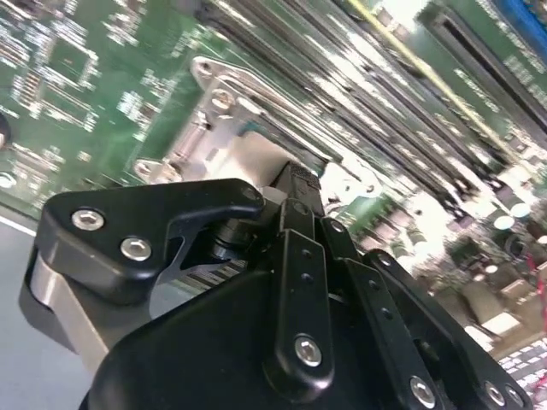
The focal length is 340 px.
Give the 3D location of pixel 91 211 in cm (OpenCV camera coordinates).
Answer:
(-4.1, 0.2, 7.6)

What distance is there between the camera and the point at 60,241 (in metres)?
0.067

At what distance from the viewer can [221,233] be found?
0.366 ft

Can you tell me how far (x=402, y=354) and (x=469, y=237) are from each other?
14.0 centimetres

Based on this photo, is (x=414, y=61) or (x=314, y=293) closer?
(x=314, y=293)

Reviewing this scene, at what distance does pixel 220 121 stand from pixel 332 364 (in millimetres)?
108

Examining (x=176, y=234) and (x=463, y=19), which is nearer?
(x=176, y=234)

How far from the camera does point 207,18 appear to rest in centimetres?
12.5

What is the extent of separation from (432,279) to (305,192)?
0.369 ft

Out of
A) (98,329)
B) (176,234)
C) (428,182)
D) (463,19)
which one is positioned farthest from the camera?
(428,182)

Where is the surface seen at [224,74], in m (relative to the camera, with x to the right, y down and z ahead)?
(-0.019, -0.052, 0.137)

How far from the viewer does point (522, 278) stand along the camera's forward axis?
0.184 m

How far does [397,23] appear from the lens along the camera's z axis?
0.128m

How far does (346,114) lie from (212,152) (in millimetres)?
61

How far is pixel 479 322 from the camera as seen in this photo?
0.616 ft

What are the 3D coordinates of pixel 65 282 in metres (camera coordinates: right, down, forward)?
(-0.043, 0.017, 0.069)

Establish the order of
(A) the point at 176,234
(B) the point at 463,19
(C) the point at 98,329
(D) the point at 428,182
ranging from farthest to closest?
(D) the point at 428,182
(B) the point at 463,19
(A) the point at 176,234
(C) the point at 98,329

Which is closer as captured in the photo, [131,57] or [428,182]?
[131,57]

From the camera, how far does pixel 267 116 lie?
0.145m

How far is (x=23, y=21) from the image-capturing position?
0.128 meters

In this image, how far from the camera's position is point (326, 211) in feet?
0.560

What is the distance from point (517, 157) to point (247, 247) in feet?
0.447

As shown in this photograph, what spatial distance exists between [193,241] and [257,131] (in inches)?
2.41
